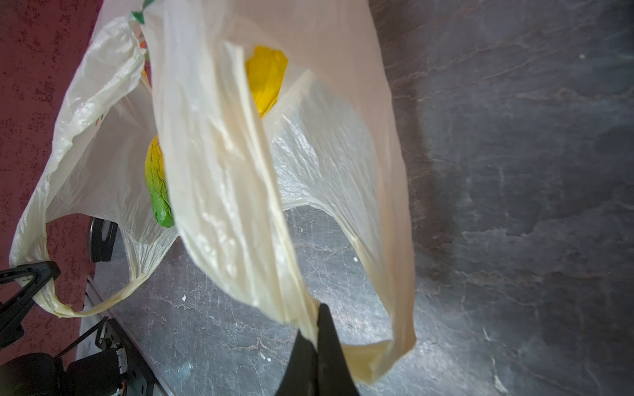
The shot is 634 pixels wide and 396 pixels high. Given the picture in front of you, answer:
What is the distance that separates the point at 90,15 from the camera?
0.51 m

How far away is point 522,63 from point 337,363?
0.17 meters

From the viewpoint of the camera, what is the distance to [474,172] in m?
0.13

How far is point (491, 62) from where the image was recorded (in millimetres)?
129

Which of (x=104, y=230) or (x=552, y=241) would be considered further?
(x=104, y=230)

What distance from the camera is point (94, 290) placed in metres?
0.53

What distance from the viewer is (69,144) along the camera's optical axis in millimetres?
175

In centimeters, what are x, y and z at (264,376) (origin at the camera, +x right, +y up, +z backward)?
(-4.5, -15.8, -20.6)

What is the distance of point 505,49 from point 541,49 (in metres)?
0.02

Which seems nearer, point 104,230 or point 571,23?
point 571,23

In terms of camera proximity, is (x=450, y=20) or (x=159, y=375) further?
(x=159, y=375)

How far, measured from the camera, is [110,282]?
1.511ft

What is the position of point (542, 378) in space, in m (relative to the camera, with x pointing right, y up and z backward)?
(0.112, -0.084, -0.108)

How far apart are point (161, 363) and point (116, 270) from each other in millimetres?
234

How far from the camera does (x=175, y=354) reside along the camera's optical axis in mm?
296

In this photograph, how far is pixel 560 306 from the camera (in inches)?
4.20

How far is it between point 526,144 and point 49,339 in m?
0.89
